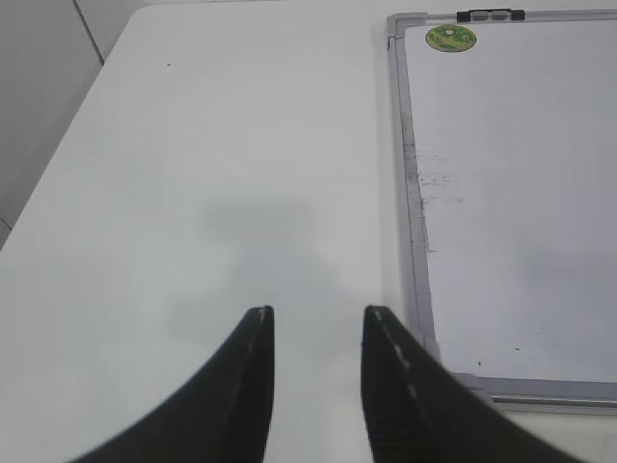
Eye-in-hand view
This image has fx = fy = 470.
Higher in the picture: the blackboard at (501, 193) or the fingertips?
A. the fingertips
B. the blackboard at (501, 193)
B
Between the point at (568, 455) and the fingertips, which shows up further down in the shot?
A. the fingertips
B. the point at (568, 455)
B
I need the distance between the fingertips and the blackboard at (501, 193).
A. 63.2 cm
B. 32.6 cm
B
